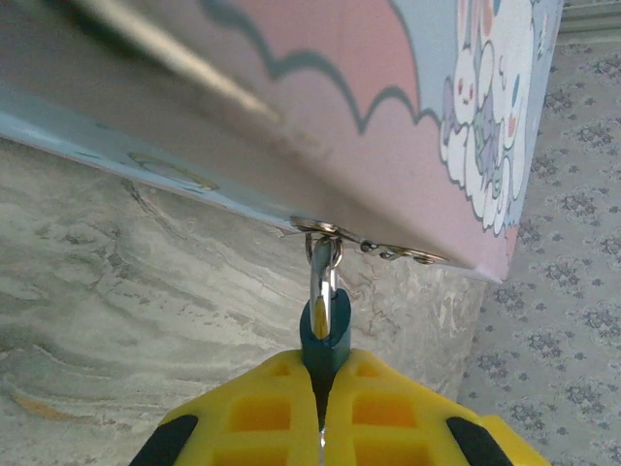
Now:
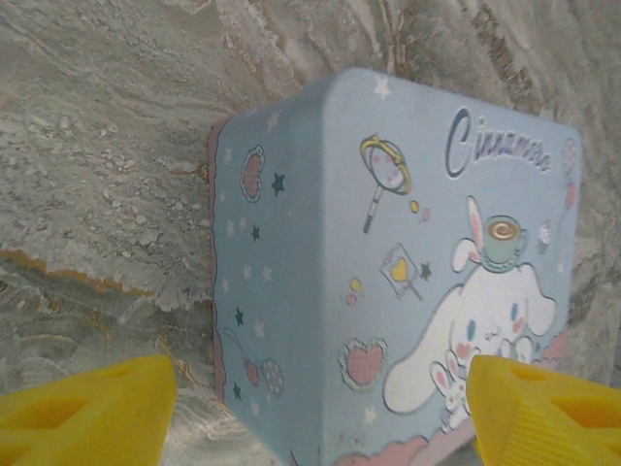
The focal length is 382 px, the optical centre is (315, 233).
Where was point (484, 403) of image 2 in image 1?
on the gripper
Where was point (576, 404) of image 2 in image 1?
on the gripper
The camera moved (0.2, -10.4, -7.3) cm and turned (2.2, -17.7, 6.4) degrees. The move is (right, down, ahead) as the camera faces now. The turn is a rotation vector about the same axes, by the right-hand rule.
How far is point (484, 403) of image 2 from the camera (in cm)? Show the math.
In image 1: it moves with the camera, so can't triangulate
Estimated depth ≈ 8.4 cm
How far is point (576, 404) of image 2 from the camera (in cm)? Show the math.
In image 1: it moves with the camera, so can't triangulate
Estimated depth ≈ 6.9 cm
